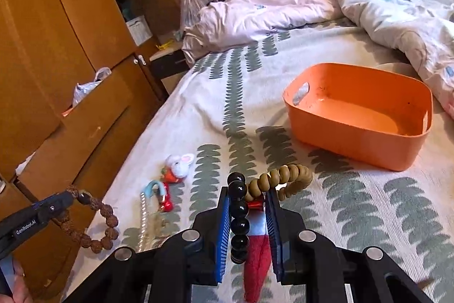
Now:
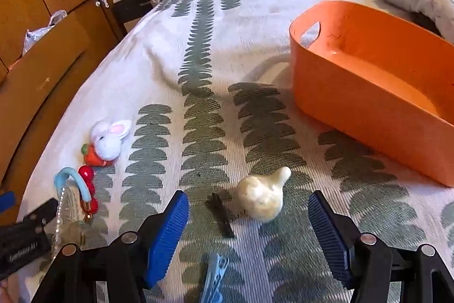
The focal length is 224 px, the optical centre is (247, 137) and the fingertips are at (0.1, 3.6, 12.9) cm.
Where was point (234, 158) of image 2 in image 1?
[261, 171]
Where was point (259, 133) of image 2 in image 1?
[274, 155]
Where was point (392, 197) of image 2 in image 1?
[353, 183]
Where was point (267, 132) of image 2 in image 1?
[279, 154]
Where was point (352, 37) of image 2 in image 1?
[334, 87]
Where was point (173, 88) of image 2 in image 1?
[219, 133]
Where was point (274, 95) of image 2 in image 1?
[283, 132]
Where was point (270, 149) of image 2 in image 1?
[281, 163]
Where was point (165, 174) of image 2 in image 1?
[219, 184]
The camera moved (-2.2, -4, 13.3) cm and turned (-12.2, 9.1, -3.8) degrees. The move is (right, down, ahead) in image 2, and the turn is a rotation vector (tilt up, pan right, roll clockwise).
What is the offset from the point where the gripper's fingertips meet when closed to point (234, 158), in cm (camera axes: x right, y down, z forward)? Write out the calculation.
Match in image 1: (261, 171)
Lens distortion: small
Without the rotation = (261, 171) rotated by (12.2, -9.1, 3.8) degrees = (225, 123)
Parallax in y = 123 - 158 = -35 px
Pixels from centre = 123 - 137 = -14 px
Depth = (focal length · move down - pixels from centre · move ahead) / parallax = (224 · (-4) - (-14) · 13.3) / (-35) = (-896 - (-186.2)) / (-35) = -709.8 / (-35) = 20.3 cm
Right of the camera = (x - centre x) · depth / focal length = (234 - 247) · 20.3 / 224 = -1.2 cm
Down from the camera = (y - centre y) · depth / focal length = (158 - 137) · 20.3 / 224 = 1.9 cm
From the fingertips = (right, down, depth) - fingertips = (-1.2, 1.9, 20.3) - (0.1, 3.6, 12.9) = (-1.3, -1.7, 7.4) cm
Would the fingertips close on that exact spot? no
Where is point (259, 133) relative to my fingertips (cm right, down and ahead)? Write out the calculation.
Match in image 1: (274, 155)
Lens distortion: small
Without the rotation = (274, 155) rotated by (12.2, -9.1, 3.8) degrees = (239, 108)
Parallax in y = 108 - 133 = -25 px
Pixels from centre = 108 - 137 = -29 px
Depth = (focal length · move down - pixels from centre · move ahead) / parallax = (224 · (-4) - (-29) · 13.3) / (-25) = (-896 - (-385.7)) / (-25) = -510.3 / (-25) = 20.4 cm
Right of the camera = (x - centre x) · depth / focal length = (259 - 247) · 20.4 / 224 = 1.1 cm
Down from the camera = (y - centre y) · depth / focal length = (133 - 137) · 20.4 / 224 = -0.4 cm
From the fingertips = (right, down, depth) - fingertips = (1.1, -0.4, 20.4) - (0.1, 3.6, 12.9) = (1.0, -4.0, 7.5) cm
Would the fingertips close on that exact spot? no
